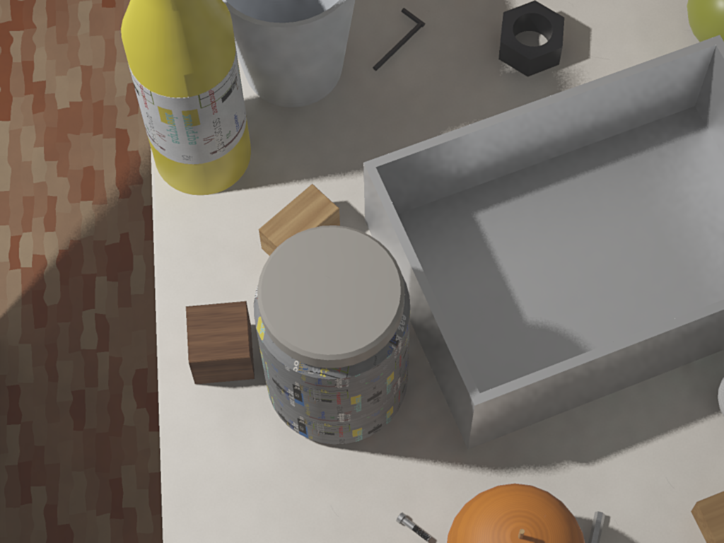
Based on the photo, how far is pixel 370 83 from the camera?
101.5cm

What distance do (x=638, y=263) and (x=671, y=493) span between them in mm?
141

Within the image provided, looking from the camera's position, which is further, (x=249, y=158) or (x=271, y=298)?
(x=249, y=158)

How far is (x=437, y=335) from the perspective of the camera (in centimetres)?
87.9

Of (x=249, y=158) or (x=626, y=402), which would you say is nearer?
(x=626, y=402)

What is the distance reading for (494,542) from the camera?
822 mm

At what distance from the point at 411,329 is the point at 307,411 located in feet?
0.346

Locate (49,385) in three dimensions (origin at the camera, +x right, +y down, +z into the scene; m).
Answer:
(-0.310, 0.113, 1.599)

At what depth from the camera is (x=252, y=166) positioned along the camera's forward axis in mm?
991

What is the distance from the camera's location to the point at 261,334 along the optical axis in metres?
0.826

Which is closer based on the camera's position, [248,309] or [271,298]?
[271,298]

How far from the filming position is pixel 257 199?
98.1 cm

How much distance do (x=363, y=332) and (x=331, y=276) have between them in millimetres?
35

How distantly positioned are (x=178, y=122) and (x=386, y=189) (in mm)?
127

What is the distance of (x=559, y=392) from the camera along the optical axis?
886 millimetres

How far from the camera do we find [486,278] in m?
0.954

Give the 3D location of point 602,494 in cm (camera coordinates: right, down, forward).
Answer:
(13.4, 12.5, 90.1)
